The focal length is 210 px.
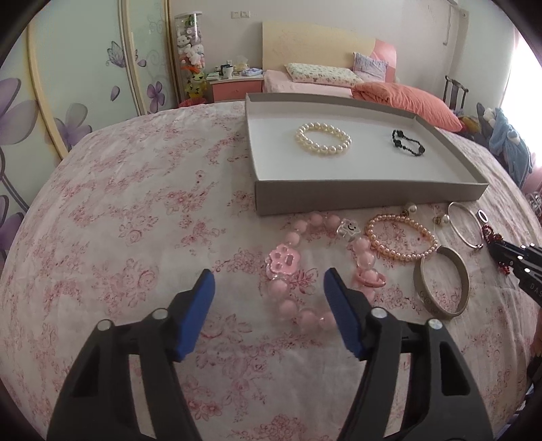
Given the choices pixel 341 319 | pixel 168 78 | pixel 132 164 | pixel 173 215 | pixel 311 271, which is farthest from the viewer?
pixel 168 78

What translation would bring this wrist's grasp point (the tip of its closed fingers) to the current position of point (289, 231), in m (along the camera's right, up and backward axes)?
(0.015, 0.027, -0.023)

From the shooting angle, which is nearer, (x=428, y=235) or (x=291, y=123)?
(x=428, y=235)

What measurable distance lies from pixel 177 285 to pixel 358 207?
0.152 metres

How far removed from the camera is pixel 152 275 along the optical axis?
0.413 feet

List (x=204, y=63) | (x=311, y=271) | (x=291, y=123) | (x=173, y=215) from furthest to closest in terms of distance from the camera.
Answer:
(x=204, y=63) → (x=291, y=123) → (x=173, y=215) → (x=311, y=271)

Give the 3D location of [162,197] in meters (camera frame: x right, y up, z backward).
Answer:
(-0.099, 0.022, -0.173)

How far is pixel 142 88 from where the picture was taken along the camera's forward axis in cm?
101.9

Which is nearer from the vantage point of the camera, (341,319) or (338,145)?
(341,319)

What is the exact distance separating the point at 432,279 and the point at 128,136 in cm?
42.6

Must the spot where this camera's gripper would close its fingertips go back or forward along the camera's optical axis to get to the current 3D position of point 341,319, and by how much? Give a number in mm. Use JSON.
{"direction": "back", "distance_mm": 47}

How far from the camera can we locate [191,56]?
131.8cm

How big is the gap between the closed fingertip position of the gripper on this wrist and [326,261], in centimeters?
4.1

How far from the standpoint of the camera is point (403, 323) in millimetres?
68

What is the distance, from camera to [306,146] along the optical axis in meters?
0.223

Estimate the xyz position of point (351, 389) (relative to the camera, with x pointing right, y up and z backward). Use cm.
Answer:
(4.7, -9.6, -8.3)

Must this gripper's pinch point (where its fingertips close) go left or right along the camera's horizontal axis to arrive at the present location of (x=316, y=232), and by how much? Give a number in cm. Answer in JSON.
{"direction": "right", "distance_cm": 3.5}

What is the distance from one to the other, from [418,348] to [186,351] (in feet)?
0.303

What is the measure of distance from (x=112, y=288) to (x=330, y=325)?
0.152 meters

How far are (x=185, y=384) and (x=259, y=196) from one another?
5.16 inches

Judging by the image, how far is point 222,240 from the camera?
0.481 feet

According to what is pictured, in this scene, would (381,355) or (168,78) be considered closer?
(381,355)

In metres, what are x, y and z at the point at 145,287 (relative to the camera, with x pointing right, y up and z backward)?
(-0.085, -0.045, -0.120)

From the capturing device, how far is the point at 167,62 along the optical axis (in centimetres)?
132.0

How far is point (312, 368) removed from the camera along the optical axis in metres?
0.094

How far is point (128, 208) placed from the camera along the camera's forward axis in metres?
0.164

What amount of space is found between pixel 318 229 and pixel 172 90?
213.7cm
